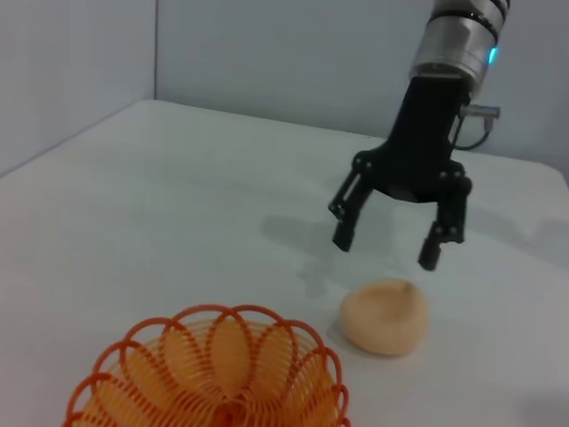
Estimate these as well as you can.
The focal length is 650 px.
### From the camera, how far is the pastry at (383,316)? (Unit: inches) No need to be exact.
18 inches

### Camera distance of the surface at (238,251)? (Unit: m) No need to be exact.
0.58 meters

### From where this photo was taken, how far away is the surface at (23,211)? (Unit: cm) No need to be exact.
60 centimeters

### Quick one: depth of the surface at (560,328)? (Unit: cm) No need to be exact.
53 centimeters

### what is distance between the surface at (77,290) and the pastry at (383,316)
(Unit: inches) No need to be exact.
9 inches

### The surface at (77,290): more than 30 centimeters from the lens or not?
Yes

